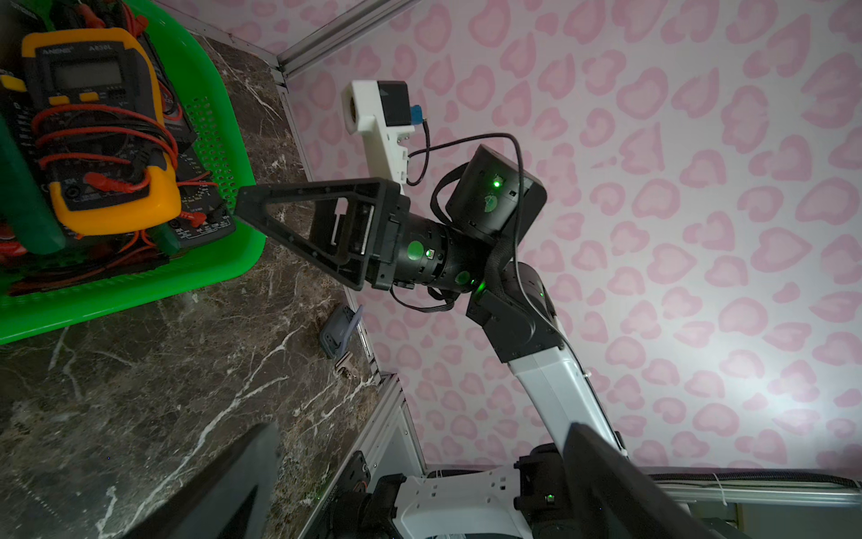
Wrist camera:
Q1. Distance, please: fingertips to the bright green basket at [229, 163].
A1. The distance separating the bright green basket at [229, 163] from the fingertips is 38.6cm.

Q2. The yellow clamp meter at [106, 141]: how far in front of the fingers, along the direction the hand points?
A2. Along the gripper's pointing direction, the yellow clamp meter at [106, 141] lies ahead of the fingertips by 16.8cm.

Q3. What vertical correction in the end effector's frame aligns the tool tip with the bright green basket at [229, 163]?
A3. The up/down move of the end effector in its own frame that lines it up with the bright green basket at [229, 163] is 3.1cm up.

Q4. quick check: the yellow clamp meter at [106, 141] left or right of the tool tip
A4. Relative to my fingers, the yellow clamp meter at [106, 141] is on my left.

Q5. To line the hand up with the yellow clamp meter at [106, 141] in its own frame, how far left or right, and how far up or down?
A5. To center the yellow clamp meter at [106, 141] on the tool axis, the gripper moves 22.4cm left and 6.7cm up.

